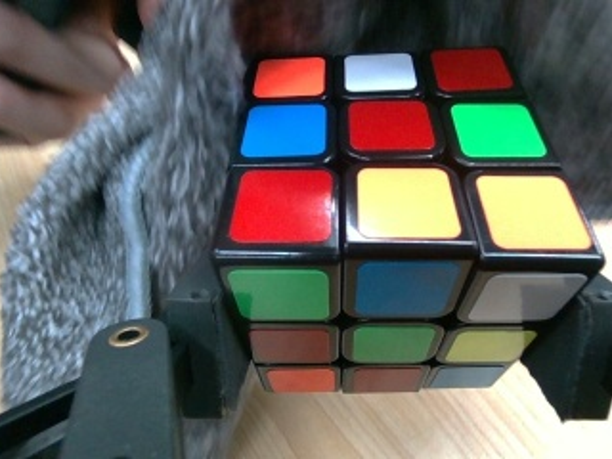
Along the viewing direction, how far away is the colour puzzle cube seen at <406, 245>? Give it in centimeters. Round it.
7 centimeters
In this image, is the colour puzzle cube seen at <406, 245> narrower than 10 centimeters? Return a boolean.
true
